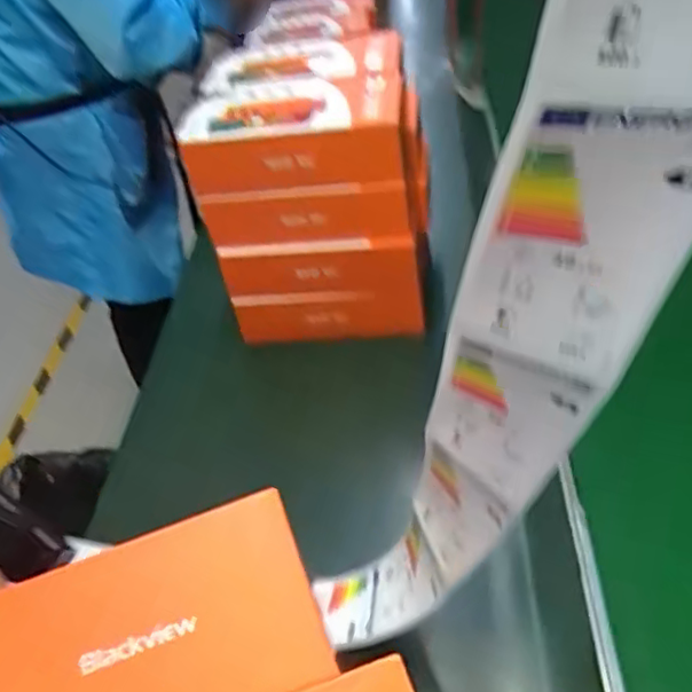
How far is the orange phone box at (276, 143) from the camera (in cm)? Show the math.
Edges: (178, 143), (400, 123)
Real size ≈ 19.7 cm
Size in pixels = √((400 - 178)² + (143 - 123)²) = 223 px
Focal length ≈ 700 px
Distance from the camera = focal length × real size / size in pixels = 700 × 19.7 / 223 = 61.8 cm
